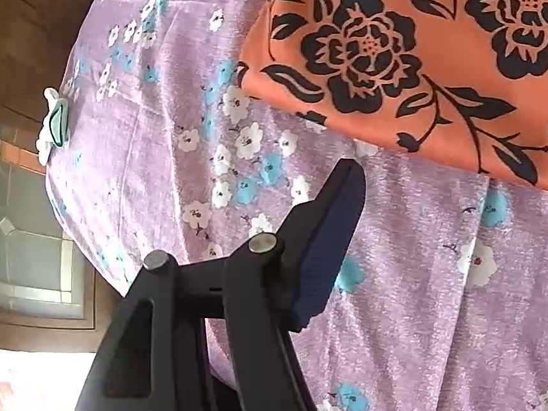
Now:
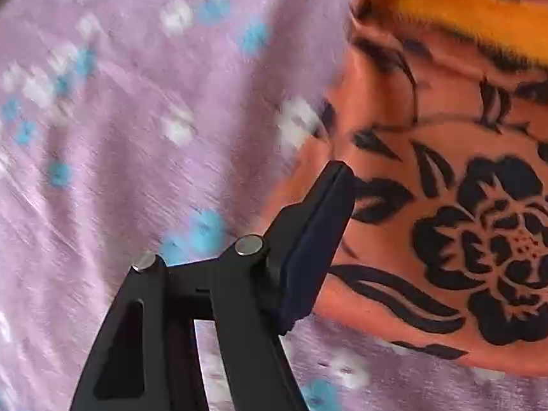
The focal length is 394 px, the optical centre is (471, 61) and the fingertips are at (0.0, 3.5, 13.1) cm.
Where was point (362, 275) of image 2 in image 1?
[276, 70]
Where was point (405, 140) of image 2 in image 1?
out of view
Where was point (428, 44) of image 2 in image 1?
out of view
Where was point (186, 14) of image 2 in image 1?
out of view
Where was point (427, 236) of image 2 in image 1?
[309, 43]
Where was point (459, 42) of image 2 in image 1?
out of view
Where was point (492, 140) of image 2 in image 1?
out of view
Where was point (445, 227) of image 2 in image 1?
[322, 37]
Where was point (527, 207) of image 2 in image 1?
[372, 20]
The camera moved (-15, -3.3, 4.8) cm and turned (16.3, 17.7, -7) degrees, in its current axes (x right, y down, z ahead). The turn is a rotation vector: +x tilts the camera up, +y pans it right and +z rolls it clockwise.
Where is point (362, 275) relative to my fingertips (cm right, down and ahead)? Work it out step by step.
In image 1: (276, 70)
Lens distortion: too large to triangulate
Depth ≈ 12.4 cm
Right of the camera ≈ -4.0 cm
Down from the camera ≈ 7.8 cm
From the fingertips = (right, down, depth) - fingertips = (-4.0, 7.8, 12.4) - (0.0, 3.5, 13.1) = (-4.0, 4.3, -0.7) cm
Would closing now pinch that exact spot? no
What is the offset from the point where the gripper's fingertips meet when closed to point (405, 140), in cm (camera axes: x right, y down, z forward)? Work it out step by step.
In image 1: out of view, so can't triangulate
Depth ≈ 15.8 cm
Right of the camera = (x - centre x) · depth / focal length = (405 - 471) · 15.8 / 394 = -2.6 cm
Down from the camera = (y - centre y) · depth / focal length = (140 - 61) · 15.8 / 394 = 3.2 cm
From the fingertips = (right, down, depth) - fingertips = (-2.6, 3.2, 15.8) - (0.0, 3.5, 13.1) = (-2.6, -0.3, 2.7) cm
Would closing now pinch that exact spot? no
